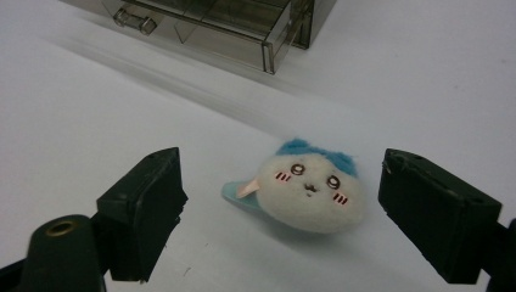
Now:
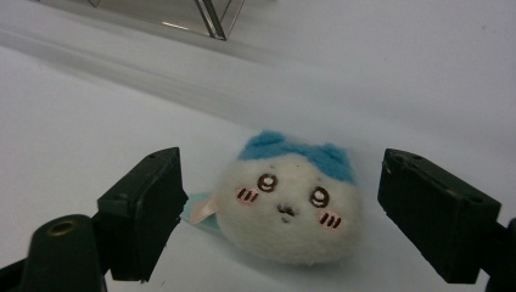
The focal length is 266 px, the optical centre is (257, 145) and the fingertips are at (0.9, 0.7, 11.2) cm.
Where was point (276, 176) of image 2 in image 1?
[304, 166]
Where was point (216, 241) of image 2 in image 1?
[249, 217]
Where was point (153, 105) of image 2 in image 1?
[208, 115]
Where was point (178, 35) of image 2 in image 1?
[233, 69]
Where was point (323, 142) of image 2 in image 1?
[336, 151]
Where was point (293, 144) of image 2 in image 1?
[316, 148]
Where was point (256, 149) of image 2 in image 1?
[289, 148]
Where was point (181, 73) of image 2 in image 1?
[232, 95]
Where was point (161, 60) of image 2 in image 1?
[218, 84]
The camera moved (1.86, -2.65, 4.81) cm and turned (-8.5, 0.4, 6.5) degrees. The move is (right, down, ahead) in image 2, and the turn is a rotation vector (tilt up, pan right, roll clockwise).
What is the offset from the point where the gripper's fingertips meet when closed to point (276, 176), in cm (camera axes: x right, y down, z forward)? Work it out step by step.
Match in image 1: (304, 166)
Lens distortion: small
Without the rotation = (304, 166) rotated by (8.5, -0.4, -6.5) degrees = (302, 121)
Parallax in y = 121 - 176 = -55 px
Pixels from centre = 121 - 145 = -24 px
Depth = (focal length · move down - pixels from centre · move ahead) / parallax = (266 · (-2.65) - (-24) · 4.81) / (-55) = (-704.9 - (-115.44)) / (-55) = -589.46 / (-55) = 10.7 cm
Right of the camera = (x - centre x) · depth / focal length = (276 - 257) · 10.7 / 266 = 0.8 cm
Down from the camera = (y - centre y) · depth / focal length = (176 - 145) · 10.7 / 266 = 1.2 cm
Offset = (right, down, depth) - fingertips = (0.8, 1.2, 10.7) - (0.9, 0.7, 11.2) = (-0.1, 0.5, -0.5) cm
Is that point where the fingertips would close? yes
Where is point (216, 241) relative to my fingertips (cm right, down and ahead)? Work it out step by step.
Match in image 1: (249, 217)
Lens distortion: small
Without the rotation = (249, 217) rotated by (8.5, -0.4, -6.5) degrees = (253, 177)
Parallax in y = 177 - 241 = -64 px
Pixels from centre = 177 - 145 = 32 px
Depth = (focal length · move down - pixels from centre · move ahead) / parallax = (266 · (-2.65) - 32 · 4.81) / (-64) = (-704.9 - 153.92) / (-64) = -858.82 / (-64) = 13.4 cm
Right of the camera = (x - centre x) · depth / focal length = (216 - 257) · 13.4 / 266 = -2.1 cm
Down from the camera = (y - centre y) · depth / focal length = (241 - 145) · 13.4 / 266 = 4.8 cm
Offset = (right, down, depth) - fingertips = (-2.1, 4.8, 13.4) - (0.9, 0.7, 11.2) = (-3.0, 4.1, 2.2) cm
Is that point where the fingertips would close? no
